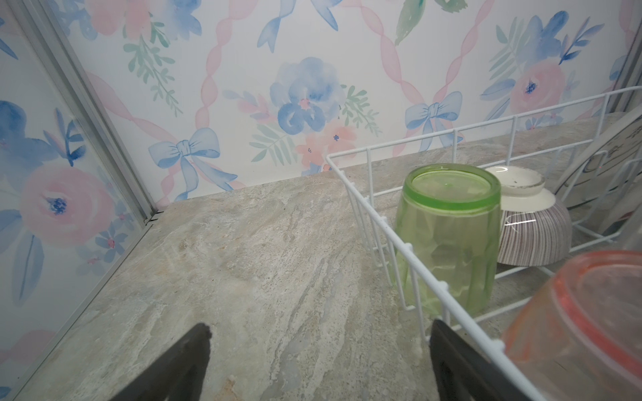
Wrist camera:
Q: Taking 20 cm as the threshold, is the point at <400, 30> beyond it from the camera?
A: yes
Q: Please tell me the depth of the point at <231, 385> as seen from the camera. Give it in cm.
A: 18.1 cm
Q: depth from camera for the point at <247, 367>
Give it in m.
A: 0.190 m
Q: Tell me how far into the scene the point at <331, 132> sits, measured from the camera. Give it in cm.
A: 51.2 cm
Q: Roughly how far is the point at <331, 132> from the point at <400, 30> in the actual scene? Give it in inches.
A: 9.0 in
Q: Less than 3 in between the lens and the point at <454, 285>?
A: no
